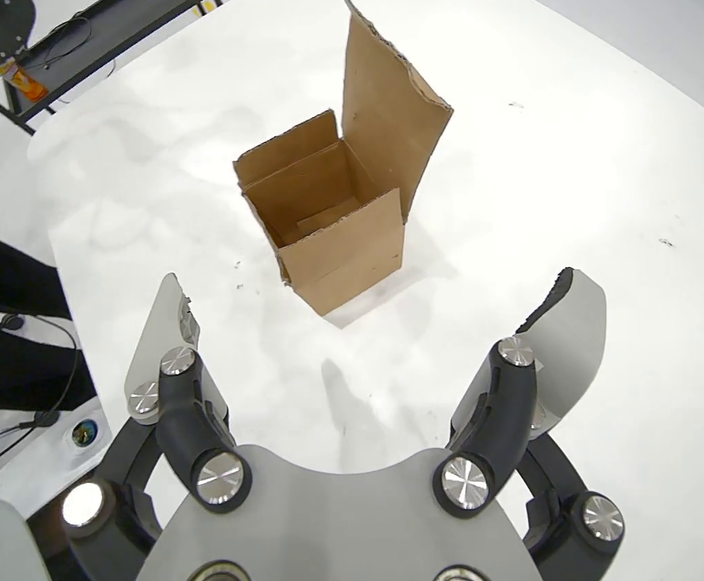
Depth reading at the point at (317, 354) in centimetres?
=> About 26.4 centimeters
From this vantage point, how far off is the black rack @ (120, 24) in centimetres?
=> About 100.7 centimeters
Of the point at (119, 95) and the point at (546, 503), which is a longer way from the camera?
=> The point at (119, 95)
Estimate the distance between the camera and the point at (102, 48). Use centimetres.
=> About 98.8 centimeters
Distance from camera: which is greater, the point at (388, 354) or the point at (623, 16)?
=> The point at (623, 16)
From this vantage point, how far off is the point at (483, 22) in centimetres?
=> About 32.3 centimeters
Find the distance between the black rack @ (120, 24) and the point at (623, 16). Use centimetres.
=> About 190.0 centimeters
